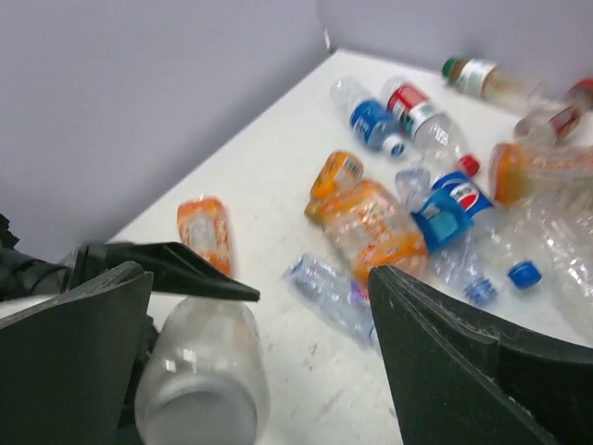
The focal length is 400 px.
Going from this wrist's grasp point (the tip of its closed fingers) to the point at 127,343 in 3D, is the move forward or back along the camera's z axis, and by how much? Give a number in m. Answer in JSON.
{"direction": "back", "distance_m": 0.026}

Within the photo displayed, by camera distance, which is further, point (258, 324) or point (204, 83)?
point (204, 83)

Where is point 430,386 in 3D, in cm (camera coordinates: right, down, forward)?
(3.2, 4.0, 10.0)

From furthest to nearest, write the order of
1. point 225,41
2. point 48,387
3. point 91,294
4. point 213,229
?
point 225,41 → point 213,229 → point 91,294 → point 48,387

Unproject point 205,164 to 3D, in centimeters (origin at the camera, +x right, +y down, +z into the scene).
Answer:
(-19.5, -12.3, 84.3)

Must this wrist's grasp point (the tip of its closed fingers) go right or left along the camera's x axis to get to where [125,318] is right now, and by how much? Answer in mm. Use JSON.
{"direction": "left", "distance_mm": 39}

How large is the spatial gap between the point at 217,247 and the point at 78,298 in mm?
549

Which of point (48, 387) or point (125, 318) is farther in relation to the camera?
point (125, 318)

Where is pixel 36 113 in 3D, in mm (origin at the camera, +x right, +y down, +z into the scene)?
(-430, -180, 628)

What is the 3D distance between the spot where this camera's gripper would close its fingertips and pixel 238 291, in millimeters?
133

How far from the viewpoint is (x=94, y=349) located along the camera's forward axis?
9.9 cm

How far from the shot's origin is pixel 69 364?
0.086m

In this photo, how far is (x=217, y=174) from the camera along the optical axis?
0.806m

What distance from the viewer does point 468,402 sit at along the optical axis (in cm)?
8.2

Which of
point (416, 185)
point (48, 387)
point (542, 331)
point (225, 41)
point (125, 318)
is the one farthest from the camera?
point (225, 41)

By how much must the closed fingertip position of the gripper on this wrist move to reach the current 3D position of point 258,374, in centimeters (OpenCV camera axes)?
(-0.6, 6.1, 5.9)

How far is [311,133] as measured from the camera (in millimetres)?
802

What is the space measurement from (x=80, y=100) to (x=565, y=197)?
733 mm

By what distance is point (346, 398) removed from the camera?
0.479 meters

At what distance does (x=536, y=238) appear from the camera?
498 mm

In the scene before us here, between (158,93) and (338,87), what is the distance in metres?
0.345

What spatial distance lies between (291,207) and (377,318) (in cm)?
55.8

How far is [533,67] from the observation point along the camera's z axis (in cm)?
67.2

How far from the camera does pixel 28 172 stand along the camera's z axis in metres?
0.660

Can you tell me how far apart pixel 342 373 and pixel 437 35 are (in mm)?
622

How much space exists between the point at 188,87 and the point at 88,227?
0.351m

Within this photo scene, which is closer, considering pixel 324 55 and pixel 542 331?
pixel 542 331
